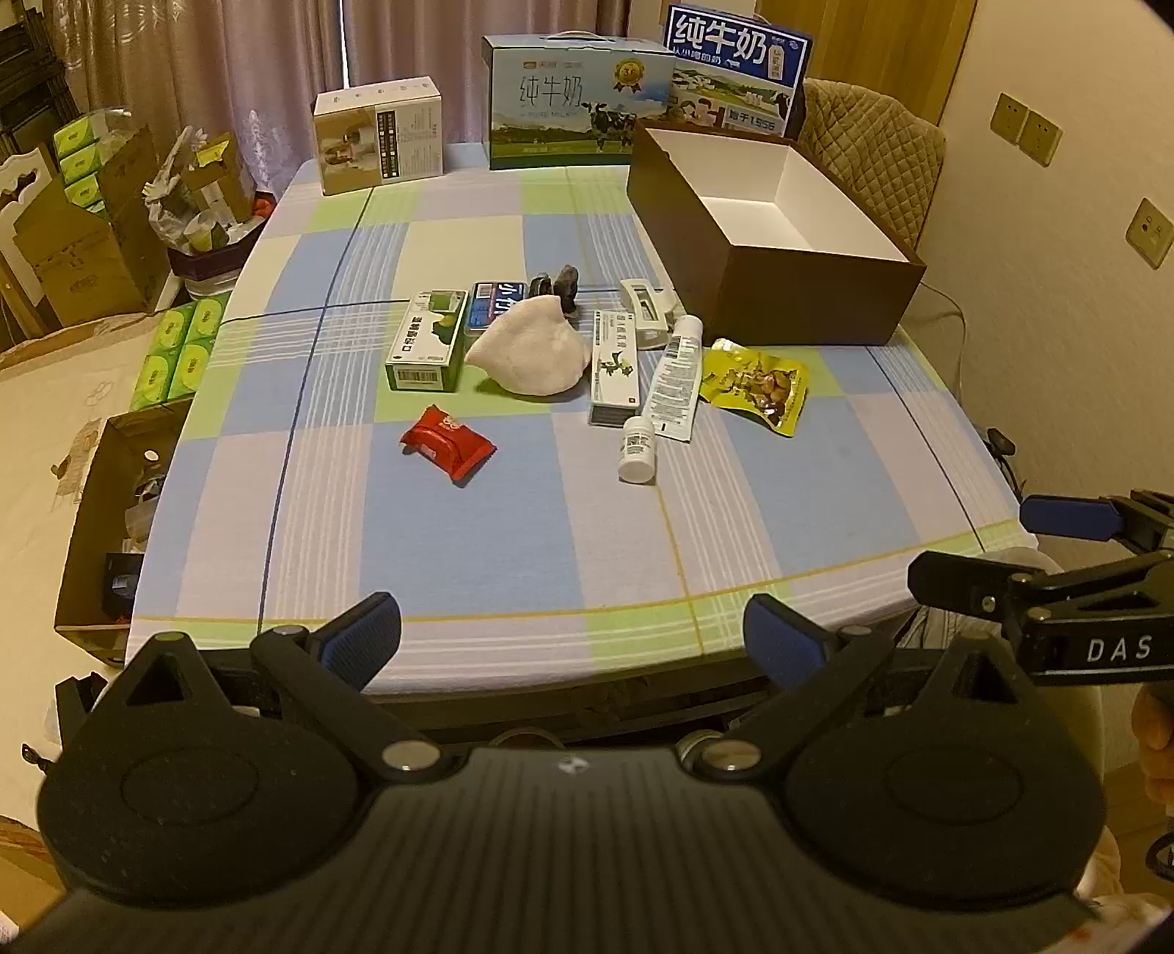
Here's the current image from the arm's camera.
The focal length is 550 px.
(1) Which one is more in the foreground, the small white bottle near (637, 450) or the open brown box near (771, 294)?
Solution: the small white bottle
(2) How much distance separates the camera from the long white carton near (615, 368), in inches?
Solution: 17.8 in
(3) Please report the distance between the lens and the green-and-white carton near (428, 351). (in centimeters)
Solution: 44.1 cm
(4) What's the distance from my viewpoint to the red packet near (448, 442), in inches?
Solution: 15.7 in
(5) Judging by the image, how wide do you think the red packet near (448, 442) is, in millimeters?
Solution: 36 mm
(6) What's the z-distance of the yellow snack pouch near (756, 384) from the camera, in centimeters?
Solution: 47.2 cm
